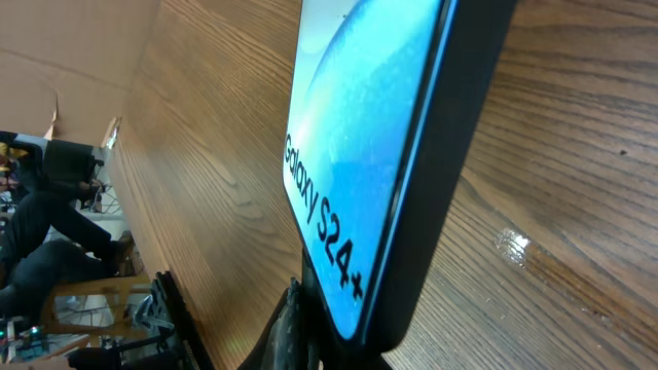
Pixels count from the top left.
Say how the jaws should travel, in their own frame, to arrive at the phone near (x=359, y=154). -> Go 0.7 centimeters to the right, 4.8 centimeters up and 0.7 centimeters back.
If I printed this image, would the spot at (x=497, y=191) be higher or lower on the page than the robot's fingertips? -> The spot at (x=497, y=191) is higher in the image.
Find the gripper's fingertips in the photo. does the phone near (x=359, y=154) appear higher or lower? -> In the photo, the phone near (x=359, y=154) appears higher than the gripper's fingertips.
